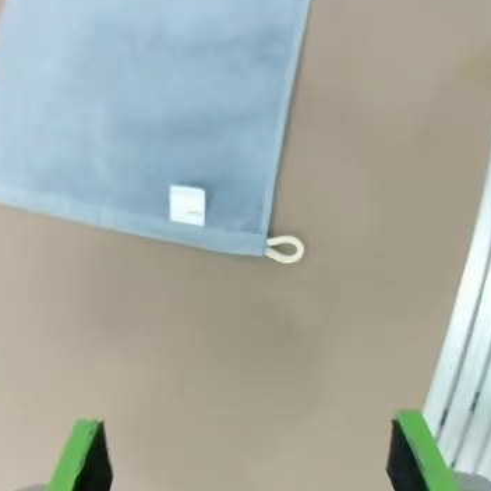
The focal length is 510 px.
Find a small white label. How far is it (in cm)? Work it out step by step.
Location: (187, 200)
Endpoints: (188, 187), (188, 223)
Apparent size = 223 - 187 = 36 px
Actual size ≈ 3.1 cm
Distance from the camera = focal length × actual size / apparent size = 510 × 3.1 / 36 = 43.9 cm
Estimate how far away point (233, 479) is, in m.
0.46
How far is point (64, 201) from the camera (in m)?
0.46
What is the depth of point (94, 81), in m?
0.44
